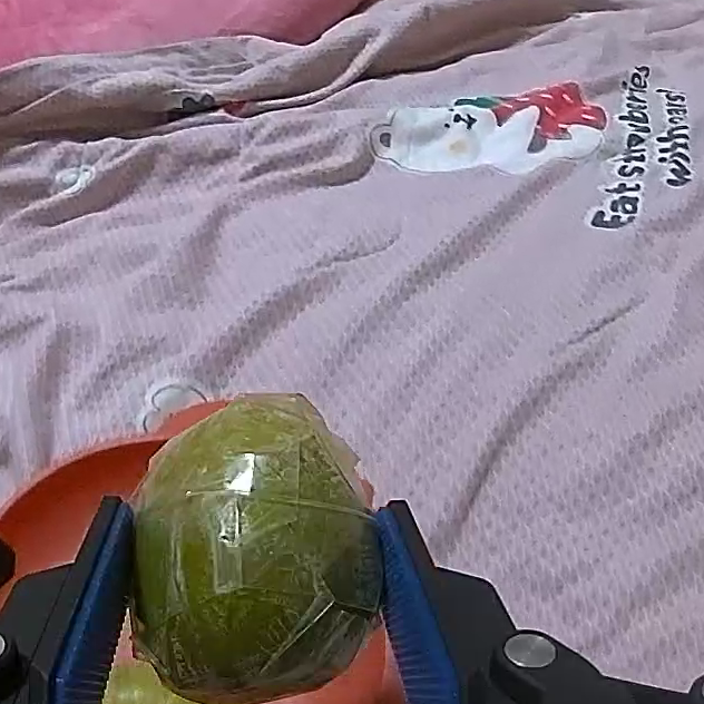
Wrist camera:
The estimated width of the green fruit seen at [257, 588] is 3.9 cm.
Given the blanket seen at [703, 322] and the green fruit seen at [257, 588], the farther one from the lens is the blanket.
